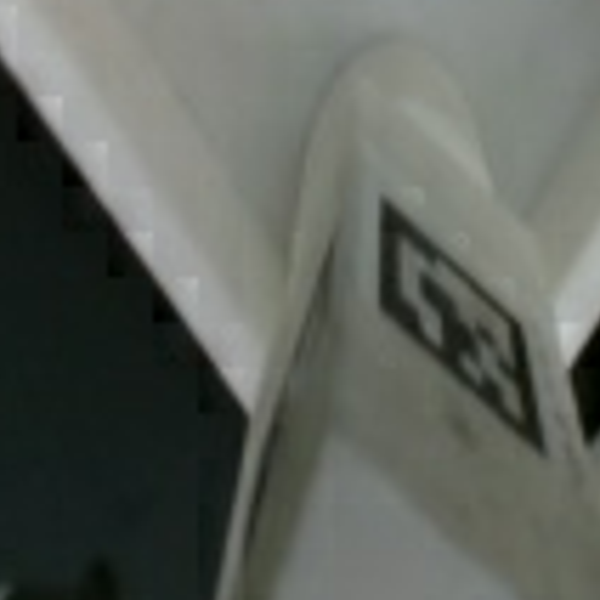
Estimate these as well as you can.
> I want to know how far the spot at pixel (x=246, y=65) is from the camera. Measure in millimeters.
159 mm.
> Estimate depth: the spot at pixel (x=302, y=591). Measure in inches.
2.8 in.
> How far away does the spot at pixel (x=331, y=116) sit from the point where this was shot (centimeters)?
15.4 cm.
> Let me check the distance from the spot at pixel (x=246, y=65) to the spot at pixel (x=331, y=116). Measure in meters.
0.016 m.
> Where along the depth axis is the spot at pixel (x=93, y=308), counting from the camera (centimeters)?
17.3 cm.
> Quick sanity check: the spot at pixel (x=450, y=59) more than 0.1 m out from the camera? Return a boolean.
True
